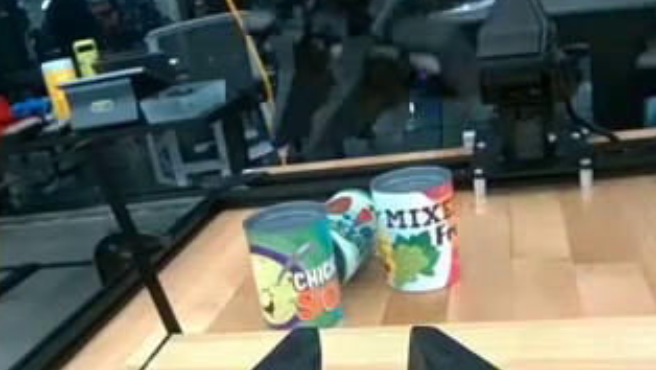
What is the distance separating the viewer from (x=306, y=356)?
9.1cm

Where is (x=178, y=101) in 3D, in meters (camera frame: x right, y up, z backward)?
(-0.467, 0.257, -2.111)

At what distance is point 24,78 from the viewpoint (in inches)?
137.33

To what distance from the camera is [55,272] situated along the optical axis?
3230 millimetres

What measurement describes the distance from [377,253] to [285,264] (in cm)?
13.2

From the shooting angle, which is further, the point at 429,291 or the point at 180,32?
the point at 180,32

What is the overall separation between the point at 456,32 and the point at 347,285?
0.223m

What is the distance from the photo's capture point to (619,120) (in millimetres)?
1062

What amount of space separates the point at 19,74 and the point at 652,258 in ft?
11.619

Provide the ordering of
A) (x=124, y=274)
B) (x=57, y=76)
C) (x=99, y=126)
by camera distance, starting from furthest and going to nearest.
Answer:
1. (x=57, y=76)
2. (x=99, y=126)
3. (x=124, y=274)

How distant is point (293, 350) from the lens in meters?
0.095

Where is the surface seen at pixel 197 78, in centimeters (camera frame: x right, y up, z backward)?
(-47.4, 38.1, -245.7)

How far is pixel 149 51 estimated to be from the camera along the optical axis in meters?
2.558

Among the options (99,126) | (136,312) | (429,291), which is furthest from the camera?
(99,126)

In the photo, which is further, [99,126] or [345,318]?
[99,126]

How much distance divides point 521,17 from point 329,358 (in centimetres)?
42.2

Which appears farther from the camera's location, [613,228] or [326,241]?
[613,228]

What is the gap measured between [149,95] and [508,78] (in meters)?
1.656

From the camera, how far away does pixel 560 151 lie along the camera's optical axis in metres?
0.735

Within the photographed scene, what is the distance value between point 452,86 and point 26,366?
0.368 m

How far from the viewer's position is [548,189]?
720mm

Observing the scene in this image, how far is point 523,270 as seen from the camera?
54.3cm

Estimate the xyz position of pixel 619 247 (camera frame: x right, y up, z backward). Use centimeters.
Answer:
(23.7, -5.2, -55.9)
